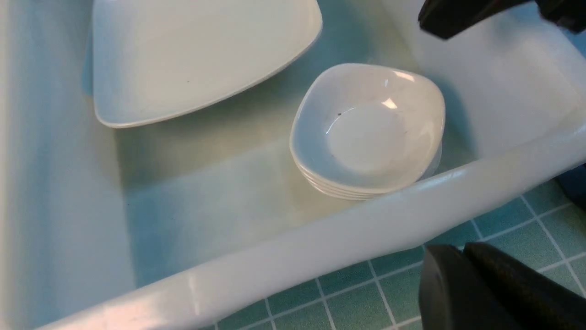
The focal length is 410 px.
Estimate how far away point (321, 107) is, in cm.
39.2
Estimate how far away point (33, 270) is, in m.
0.285
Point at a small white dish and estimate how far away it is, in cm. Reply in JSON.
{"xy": [367, 132], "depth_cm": 38.9}
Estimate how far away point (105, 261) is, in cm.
36.7
